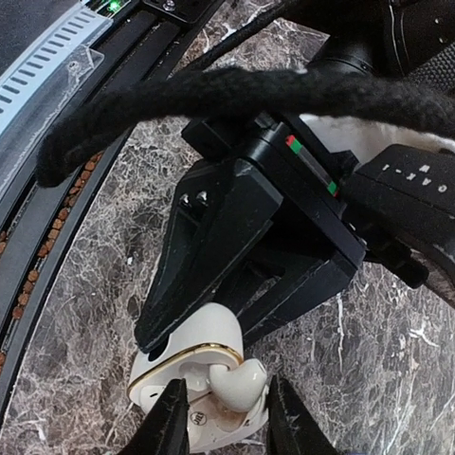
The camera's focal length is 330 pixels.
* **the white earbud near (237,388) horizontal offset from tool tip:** Right 0.3 centimeters
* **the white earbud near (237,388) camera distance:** 9.3 centimeters
